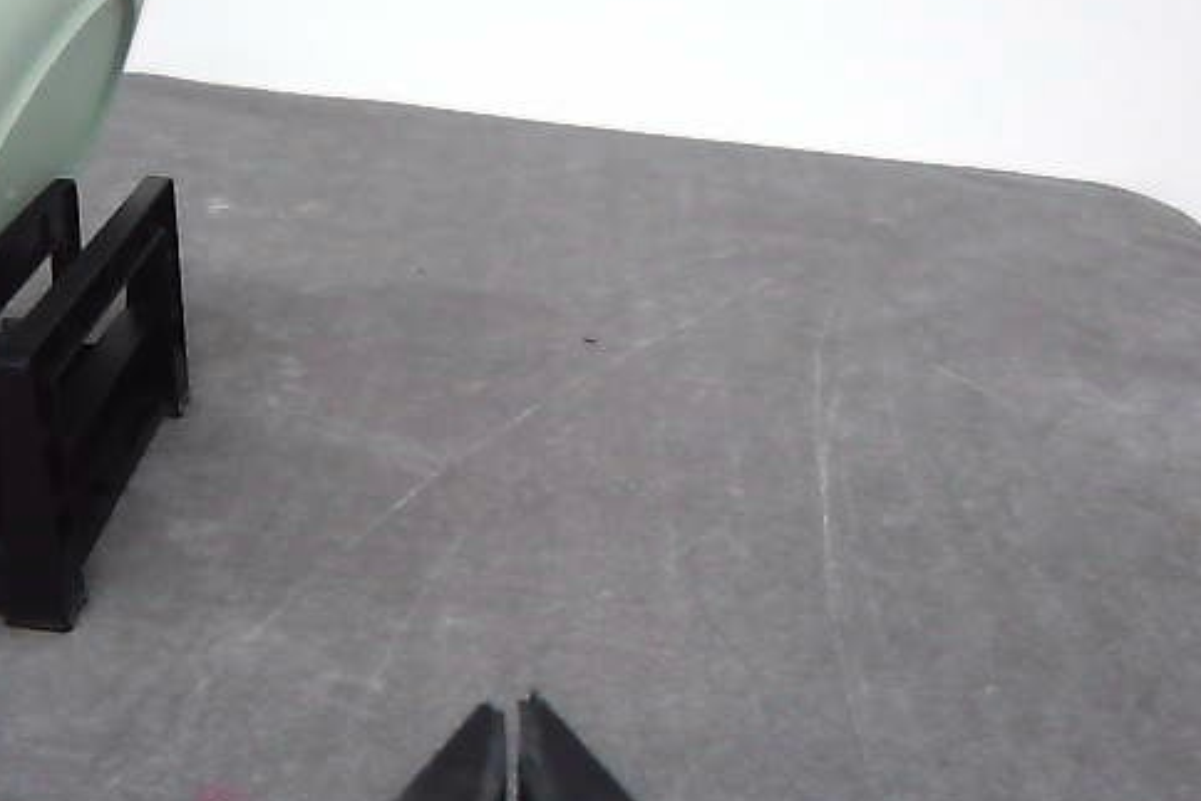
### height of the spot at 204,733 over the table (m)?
0.00 m

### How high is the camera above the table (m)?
0.21 m

